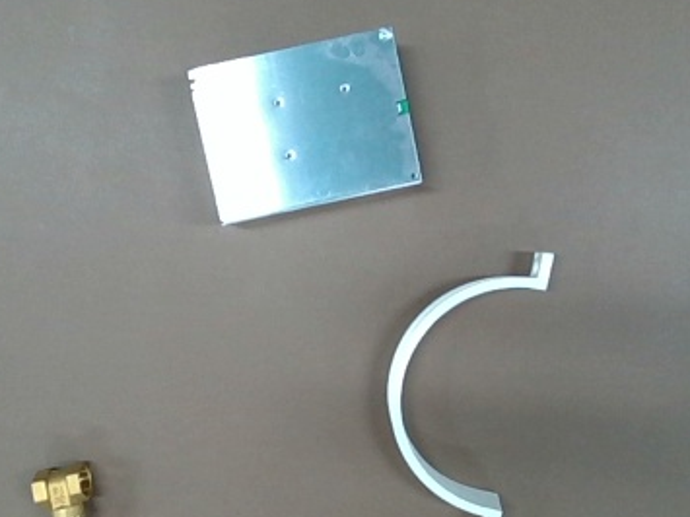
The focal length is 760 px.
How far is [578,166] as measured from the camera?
518 millimetres

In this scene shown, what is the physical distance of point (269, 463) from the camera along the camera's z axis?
0.526 m

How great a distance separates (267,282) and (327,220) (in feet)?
0.195

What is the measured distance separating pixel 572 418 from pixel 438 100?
240 mm

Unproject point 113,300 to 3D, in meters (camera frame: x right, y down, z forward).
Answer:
(-0.160, 0.029, 0.515)

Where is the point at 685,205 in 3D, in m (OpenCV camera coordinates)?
(0.232, -0.036, 0.522)

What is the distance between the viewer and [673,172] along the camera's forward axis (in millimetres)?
520

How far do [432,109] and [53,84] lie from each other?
255mm

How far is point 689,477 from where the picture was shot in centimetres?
53.5

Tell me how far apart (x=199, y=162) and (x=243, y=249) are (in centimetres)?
6.6

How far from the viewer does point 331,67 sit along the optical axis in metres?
0.471

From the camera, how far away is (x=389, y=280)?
52.0cm

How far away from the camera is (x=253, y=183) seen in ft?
1.555

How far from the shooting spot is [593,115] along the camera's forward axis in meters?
0.516

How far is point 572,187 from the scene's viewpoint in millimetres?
519

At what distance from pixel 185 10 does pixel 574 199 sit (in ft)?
0.953

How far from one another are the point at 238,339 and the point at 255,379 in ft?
0.102

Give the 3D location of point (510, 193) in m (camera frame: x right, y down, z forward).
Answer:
(0.112, -0.044, 0.518)
